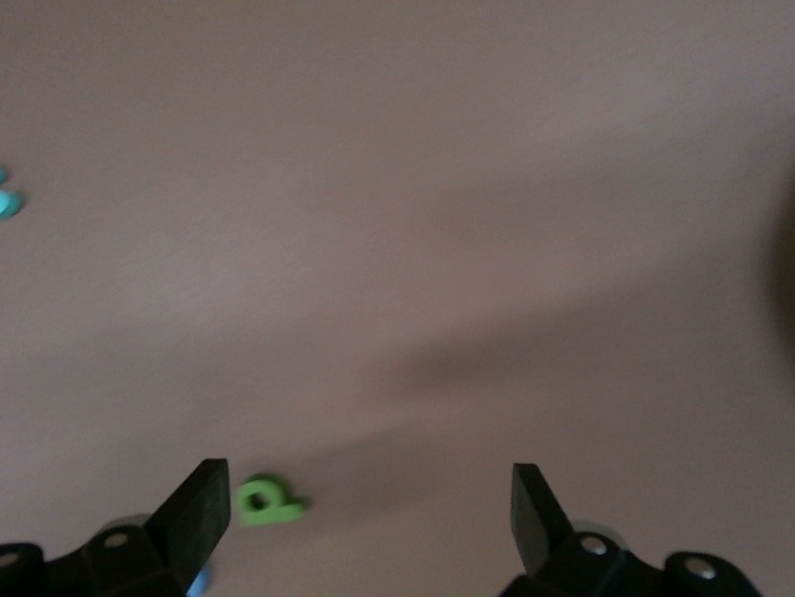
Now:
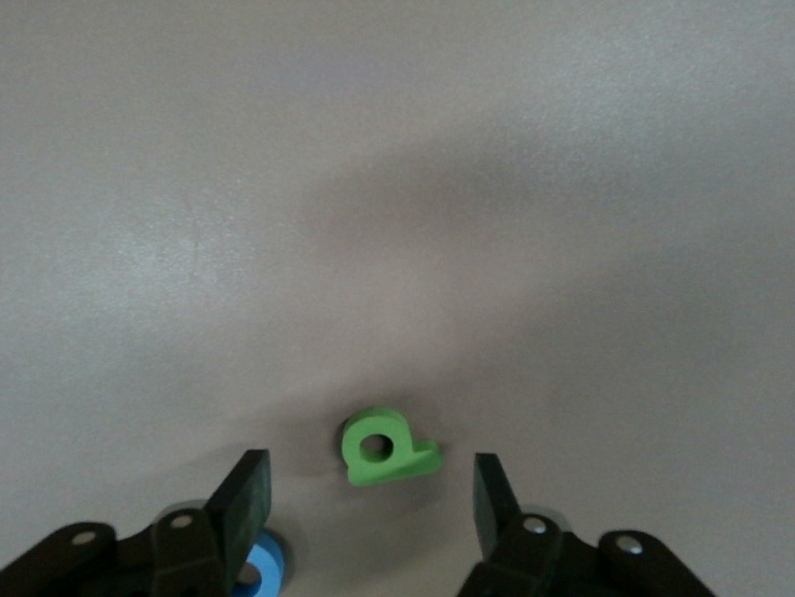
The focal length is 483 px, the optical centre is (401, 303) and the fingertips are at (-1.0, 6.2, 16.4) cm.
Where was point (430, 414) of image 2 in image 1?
[307, 478]
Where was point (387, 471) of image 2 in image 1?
[263, 517]
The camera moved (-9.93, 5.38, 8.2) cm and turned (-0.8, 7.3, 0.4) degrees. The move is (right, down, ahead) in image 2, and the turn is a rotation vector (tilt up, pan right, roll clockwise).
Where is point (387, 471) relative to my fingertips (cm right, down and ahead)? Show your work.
In image 1: (263, 517)
Lens distortion: small
With the camera's turn undone = (263, 517) rotated by (0.8, -7.3, -0.4) degrees = (196, 520)
Parallax in x = 196 - 387 = -191 px
Pixels from centre = 196 - 401 = -205 px
Depth = (focal length * move right - pixels from centre * move ahead) / parallax = (483 * (-9.93) - (-205) * 8.2) / (-191) = (-4796.19 - (-1681)) / (-191) = -3115.19 / (-191) = 16.3 cm
Right of the camera = (x - centre x) * depth / focal length = (387 - 401) * 16.3 / 483 = -0.5 cm
Down from the camera = (y - centre y) * depth / focal length = (471 - 303) * 16.3 / 483 = 5.7 cm
Offset = (right, down, depth) - fingertips = (-0.5, 5.7, 16.3) - (-1.0, 6.2, 16.4) = (0.5, -0.5, -0.1) cm
Between the fingers? yes
